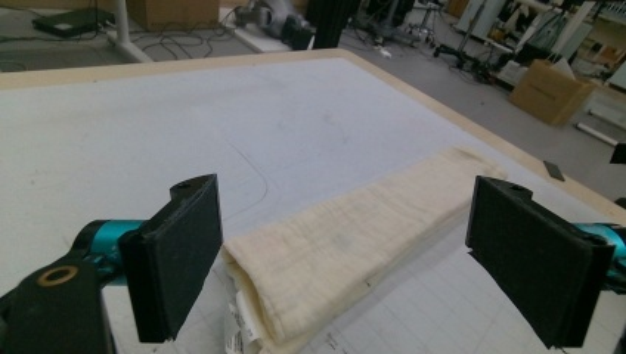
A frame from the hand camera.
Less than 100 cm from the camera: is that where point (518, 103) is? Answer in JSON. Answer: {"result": false}
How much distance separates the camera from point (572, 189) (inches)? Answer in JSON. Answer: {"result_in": 17.4}
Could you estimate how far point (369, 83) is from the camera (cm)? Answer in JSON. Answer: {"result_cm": 52.1}
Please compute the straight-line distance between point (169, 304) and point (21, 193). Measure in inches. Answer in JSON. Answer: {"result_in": 8.6}
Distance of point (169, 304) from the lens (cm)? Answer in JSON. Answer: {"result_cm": 7.0}
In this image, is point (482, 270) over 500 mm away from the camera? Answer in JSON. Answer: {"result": false}
